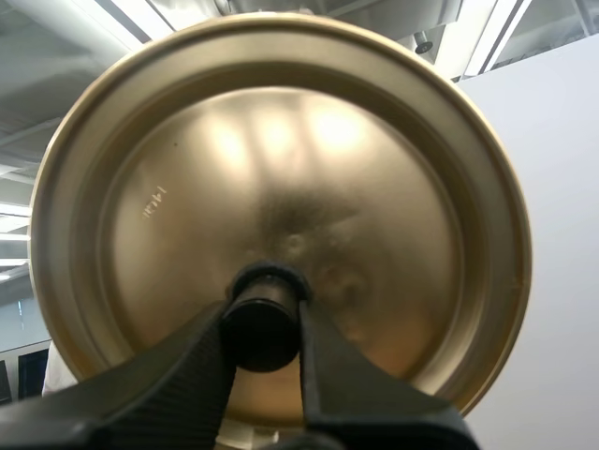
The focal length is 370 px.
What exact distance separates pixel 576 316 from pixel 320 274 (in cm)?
44.3

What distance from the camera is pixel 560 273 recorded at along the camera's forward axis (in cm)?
45.8

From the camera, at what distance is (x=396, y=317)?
0.149 m

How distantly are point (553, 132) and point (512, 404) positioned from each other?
1.220 ft

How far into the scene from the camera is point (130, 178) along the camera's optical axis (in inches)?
5.73

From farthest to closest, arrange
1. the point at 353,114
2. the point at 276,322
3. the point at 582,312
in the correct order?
the point at 582,312, the point at 353,114, the point at 276,322

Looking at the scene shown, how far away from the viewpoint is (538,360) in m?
0.432

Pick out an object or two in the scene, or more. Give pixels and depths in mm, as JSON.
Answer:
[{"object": "golden lid", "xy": [281, 168], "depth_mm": 141}]

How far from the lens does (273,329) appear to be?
0.111 metres

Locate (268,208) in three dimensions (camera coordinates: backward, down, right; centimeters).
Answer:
(-14.4, -0.6, -1.5)

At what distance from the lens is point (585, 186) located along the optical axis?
19.25 inches

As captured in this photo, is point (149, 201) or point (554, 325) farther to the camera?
point (554, 325)

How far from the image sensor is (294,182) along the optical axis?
0.142m

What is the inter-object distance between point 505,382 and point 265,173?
1.452ft

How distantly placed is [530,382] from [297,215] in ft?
1.421

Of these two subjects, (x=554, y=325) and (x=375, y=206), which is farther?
(x=554, y=325)

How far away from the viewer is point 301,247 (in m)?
0.146

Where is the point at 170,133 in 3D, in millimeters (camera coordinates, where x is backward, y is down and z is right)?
(-142, -35, -53)
